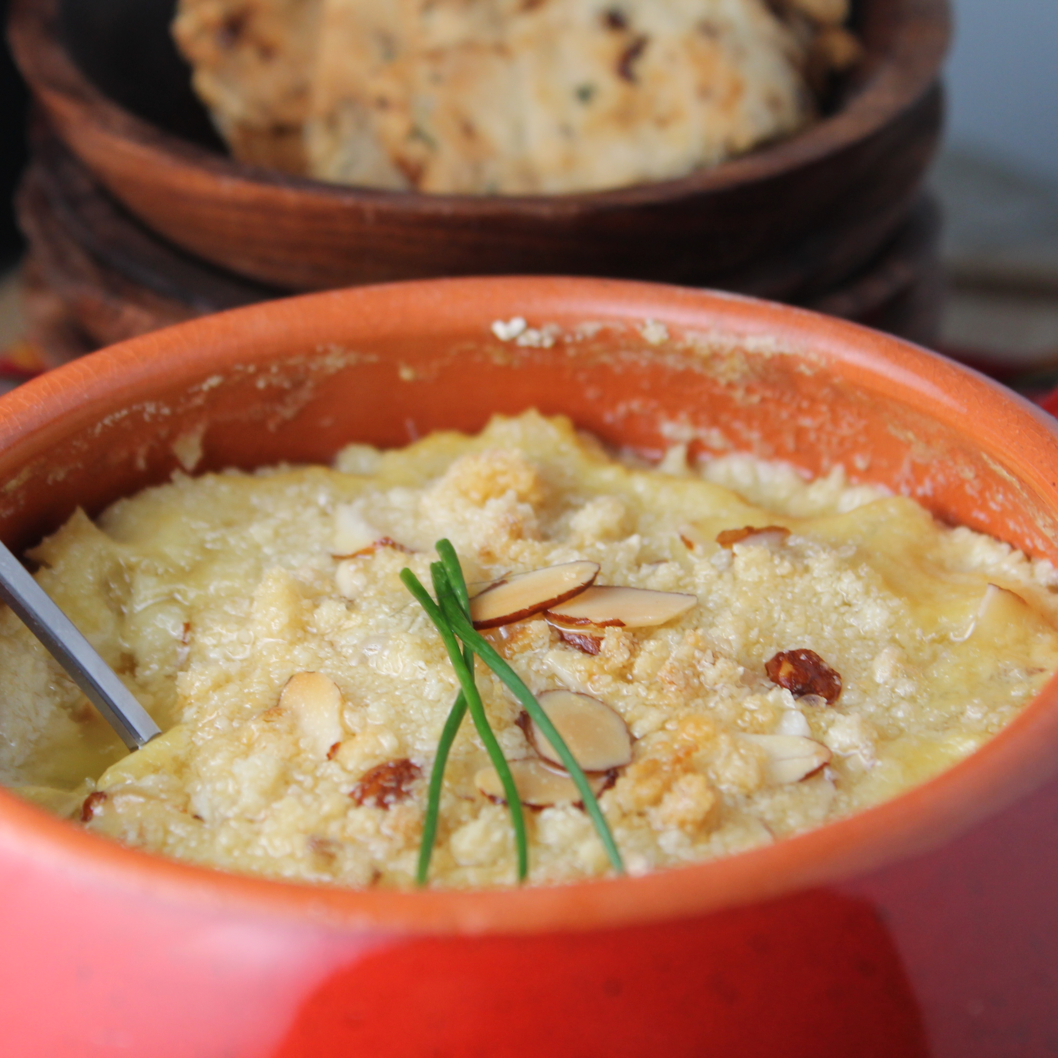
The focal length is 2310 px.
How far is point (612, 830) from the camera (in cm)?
24.4
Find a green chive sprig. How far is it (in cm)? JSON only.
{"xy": [472, 704], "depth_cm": 25.1}
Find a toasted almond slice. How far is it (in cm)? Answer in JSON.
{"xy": [620, 608], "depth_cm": 27.4}
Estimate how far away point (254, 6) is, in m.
0.41
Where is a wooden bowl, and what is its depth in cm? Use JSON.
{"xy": [182, 287], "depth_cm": 38.3}
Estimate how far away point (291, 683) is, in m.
0.26
